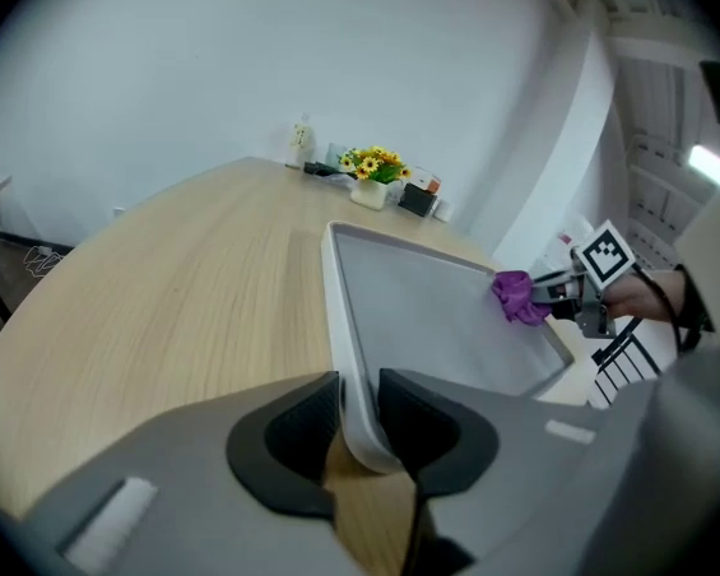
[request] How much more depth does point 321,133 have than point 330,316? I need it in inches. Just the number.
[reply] 19.1
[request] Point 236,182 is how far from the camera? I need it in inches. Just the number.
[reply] 13.6
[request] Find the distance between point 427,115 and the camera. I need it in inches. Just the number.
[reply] 25.4
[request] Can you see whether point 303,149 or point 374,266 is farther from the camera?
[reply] point 303,149
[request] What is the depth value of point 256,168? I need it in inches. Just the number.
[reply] 19.4
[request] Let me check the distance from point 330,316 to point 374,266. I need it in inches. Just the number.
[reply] 3.8
